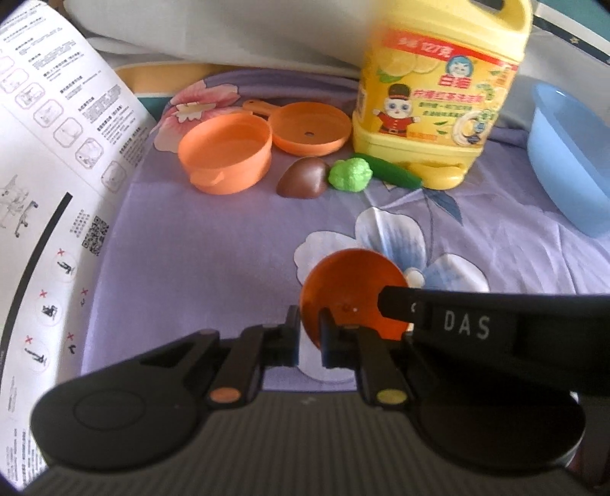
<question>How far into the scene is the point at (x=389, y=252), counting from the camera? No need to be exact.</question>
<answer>The z-distance from the camera to the point at (x=389, y=252) is 23 centimeters.</answer>
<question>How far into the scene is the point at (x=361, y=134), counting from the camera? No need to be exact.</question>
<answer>The z-distance from the camera to the point at (x=361, y=134) is 26 centimeters.</answer>
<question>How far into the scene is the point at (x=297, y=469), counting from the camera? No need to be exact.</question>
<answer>The z-distance from the camera to the point at (x=297, y=469) is 4 centimeters.</answer>
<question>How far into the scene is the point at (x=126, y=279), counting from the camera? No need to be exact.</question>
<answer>The z-distance from the camera to the point at (x=126, y=279) is 21 centimeters.</answer>
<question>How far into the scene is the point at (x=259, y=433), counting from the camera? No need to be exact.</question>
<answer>The z-distance from the camera to the point at (x=259, y=433) is 5 centimeters.</answer>
